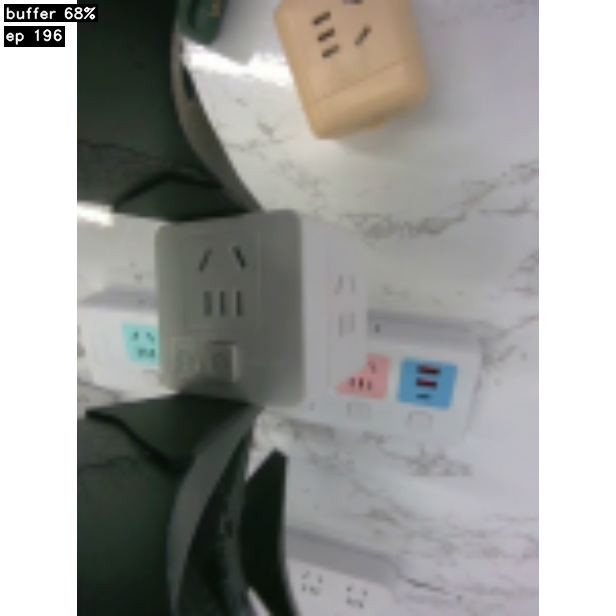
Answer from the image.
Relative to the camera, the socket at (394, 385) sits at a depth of 9.9 inches.
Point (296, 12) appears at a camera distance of 6.3 inches.
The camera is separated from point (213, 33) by 8.5 inches.
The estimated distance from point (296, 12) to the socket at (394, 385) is 8.2 inches.
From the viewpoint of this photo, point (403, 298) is 10.2 inches away.
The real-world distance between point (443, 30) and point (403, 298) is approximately 6.0 inches.
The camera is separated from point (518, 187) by 8.5 inches.
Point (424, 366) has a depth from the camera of 9.5 inches.
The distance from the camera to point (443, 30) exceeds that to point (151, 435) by 4.1 inches.
